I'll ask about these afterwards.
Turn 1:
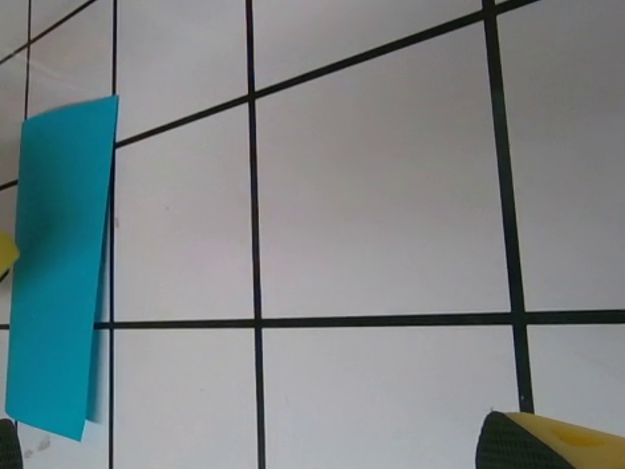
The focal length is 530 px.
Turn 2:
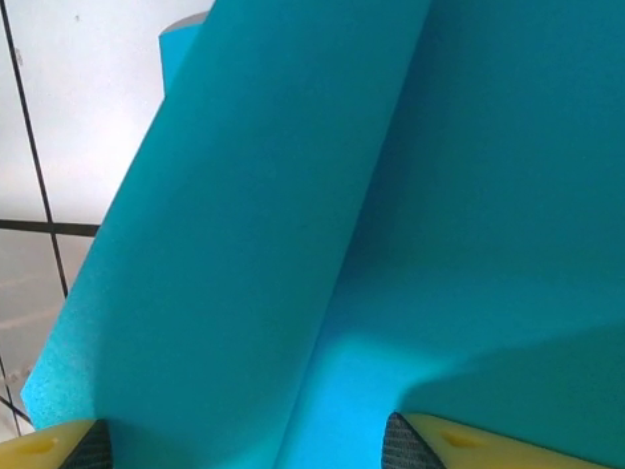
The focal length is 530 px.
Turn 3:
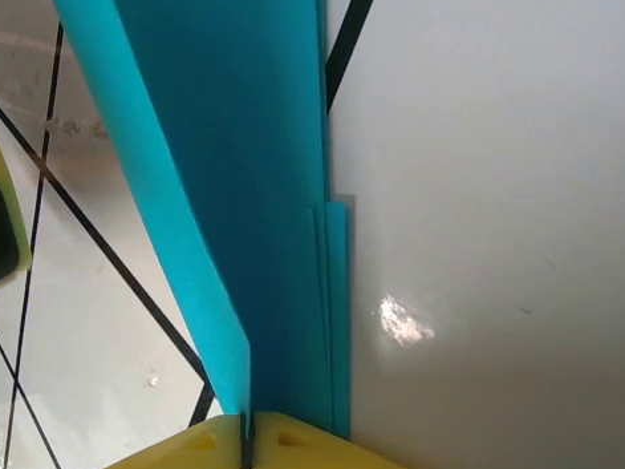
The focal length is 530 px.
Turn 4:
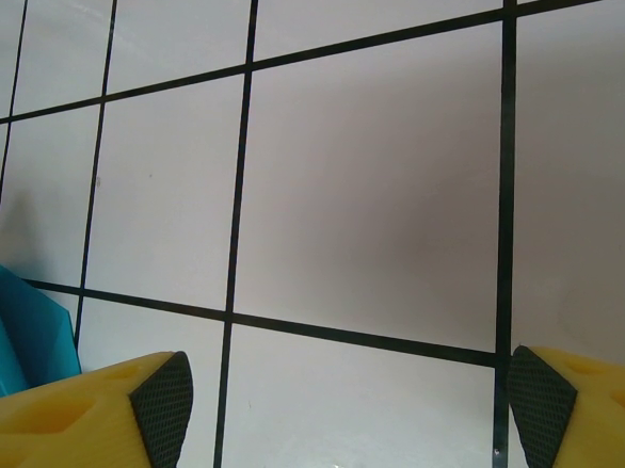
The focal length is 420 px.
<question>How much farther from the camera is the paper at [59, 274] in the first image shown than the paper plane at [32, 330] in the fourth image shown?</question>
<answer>9.2 centimeters</answer>
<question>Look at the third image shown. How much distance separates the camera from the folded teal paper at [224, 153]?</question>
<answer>8.4 centimeters</answer>
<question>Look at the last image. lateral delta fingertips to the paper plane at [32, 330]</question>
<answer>left: 17.1 centimeters</answer>
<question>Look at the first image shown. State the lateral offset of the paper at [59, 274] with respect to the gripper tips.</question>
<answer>left: 11.1 centimeters</answer>
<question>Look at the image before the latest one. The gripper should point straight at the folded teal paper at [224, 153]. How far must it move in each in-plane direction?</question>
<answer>left: 0.4 centimeters, up: 4.9 centimeters</answer>
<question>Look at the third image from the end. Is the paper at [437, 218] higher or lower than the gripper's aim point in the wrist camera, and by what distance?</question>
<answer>up: 4.1 centimeters</answer>
